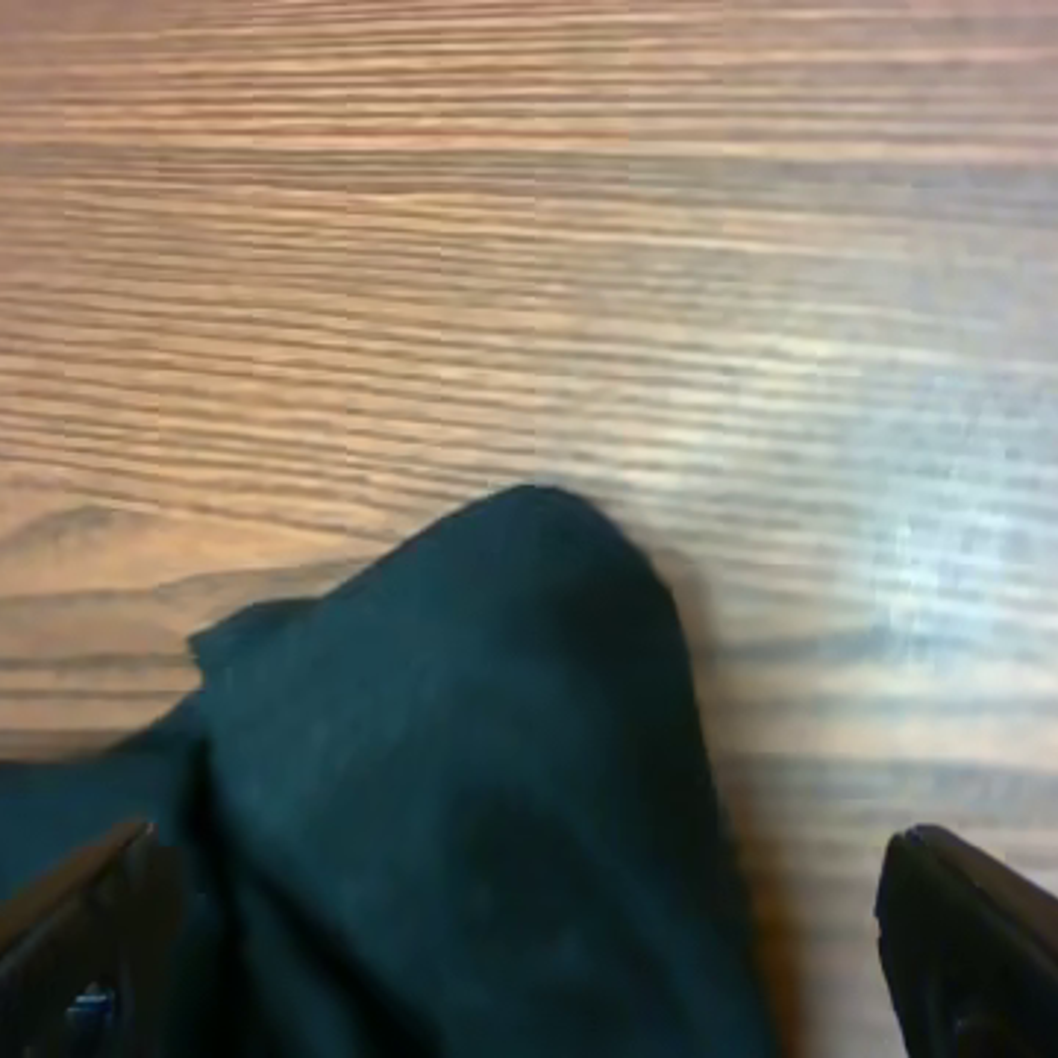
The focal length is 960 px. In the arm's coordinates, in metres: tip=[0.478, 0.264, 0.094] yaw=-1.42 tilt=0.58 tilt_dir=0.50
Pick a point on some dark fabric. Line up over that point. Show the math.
Dark fabric: at (498, 803)
Where the gripper would land: (623, 765)
Gap right in the image: about -0.023 m
Gap up in the image: about -0.008 m
Image right, in the arm's axes = (cos(yaw), sin(yaw)) = (cos(-1.42), sin(-1.42)) = (0.150, -0.989)
Image up, in the arm's axes = (-sin(yaw), cos(yaw)) = (0.989, 0.150)
Move = gap right * image right + gap up * image up = -0.023 * (0.150, -0.989) + (-0.008) * (0.989, 0.150) = (-0.011, 0.022) m
New position = tip + move = (0.478, 0.264) + (-0.011, 0.022) = (0.467, 0.286) m
Length of the move = sqrt((-0.011)^2 + 0.022^2) = 0.025 m
Lined up already (within 0.02 m)? 0.025 >= 0.02, so no
